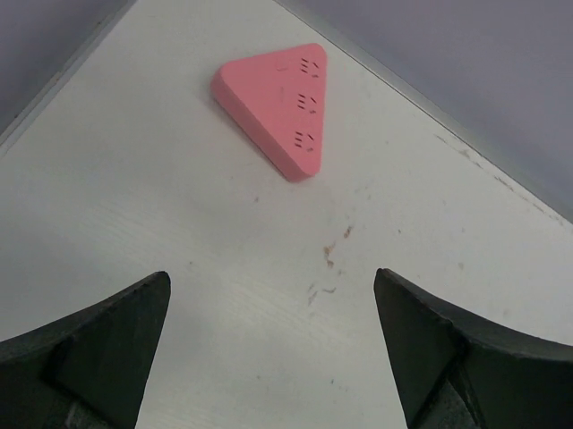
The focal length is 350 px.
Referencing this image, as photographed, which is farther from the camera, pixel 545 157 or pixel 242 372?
pixel 545 157

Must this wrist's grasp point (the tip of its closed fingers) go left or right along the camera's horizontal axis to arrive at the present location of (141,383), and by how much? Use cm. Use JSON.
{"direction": "left", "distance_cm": 4.3}

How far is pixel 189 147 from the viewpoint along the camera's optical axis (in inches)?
13.41

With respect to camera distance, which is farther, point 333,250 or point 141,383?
point 333,250

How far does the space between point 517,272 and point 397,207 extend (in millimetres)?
203

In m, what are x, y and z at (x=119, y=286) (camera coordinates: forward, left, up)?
(0.300, 0.149, -0.060)

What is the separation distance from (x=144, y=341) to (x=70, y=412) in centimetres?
4.0

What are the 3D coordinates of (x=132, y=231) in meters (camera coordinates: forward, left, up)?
(0.310, 0.142, -0.012)

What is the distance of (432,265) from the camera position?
41.7 centimetres

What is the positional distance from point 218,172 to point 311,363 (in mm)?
210

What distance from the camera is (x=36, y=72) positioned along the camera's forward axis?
1.014 ft

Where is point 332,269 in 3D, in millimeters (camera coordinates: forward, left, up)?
(371, -43, -55)

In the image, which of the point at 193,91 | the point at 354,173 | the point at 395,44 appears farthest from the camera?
the point at 395,44

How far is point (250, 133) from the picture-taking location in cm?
34.7

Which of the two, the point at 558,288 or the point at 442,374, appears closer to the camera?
the point at 442,374

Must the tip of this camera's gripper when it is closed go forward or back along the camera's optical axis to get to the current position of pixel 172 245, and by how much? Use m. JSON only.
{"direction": "forward", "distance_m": 0.172}

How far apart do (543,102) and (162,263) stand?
0.47 metres

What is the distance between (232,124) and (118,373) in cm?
29.5

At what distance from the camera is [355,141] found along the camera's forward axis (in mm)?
409

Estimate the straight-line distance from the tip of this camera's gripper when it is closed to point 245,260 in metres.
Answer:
0.20

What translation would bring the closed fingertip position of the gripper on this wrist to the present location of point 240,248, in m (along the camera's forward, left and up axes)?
(0.193, 0.042, -0.005)

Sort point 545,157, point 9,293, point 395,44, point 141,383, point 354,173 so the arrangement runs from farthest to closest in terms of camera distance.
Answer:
point 545,157
point 395,44
point 354,173
point 9,293
point 141,383

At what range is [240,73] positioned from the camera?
320 mm

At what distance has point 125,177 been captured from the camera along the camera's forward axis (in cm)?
31.6

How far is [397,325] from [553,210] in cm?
52.8

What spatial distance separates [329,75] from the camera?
412 millimetres

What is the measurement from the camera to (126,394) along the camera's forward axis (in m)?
0.11
